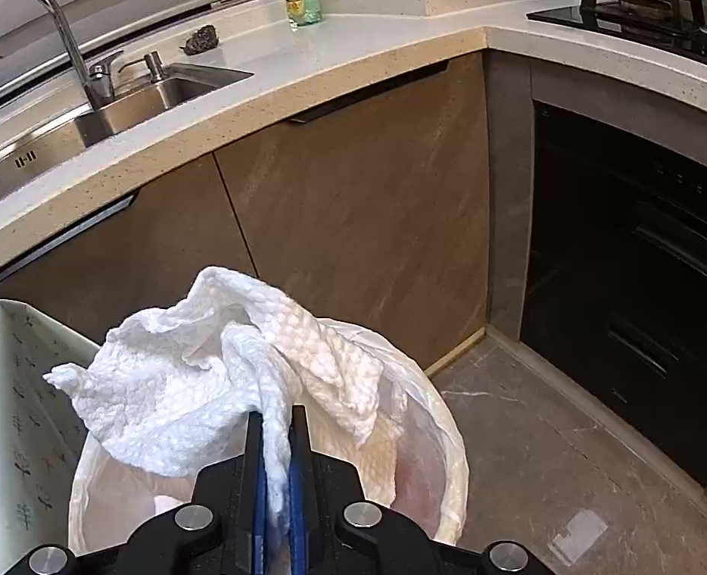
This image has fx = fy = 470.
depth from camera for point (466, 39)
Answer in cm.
About 67.2 cm.
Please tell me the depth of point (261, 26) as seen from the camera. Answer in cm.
Close to 101.0 cm.
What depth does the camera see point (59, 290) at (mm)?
Close to 485 mm.
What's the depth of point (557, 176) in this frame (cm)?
75.9 cm.
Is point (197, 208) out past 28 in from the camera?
no
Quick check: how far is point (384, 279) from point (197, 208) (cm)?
Roughly 38.0 cm in a straight line.
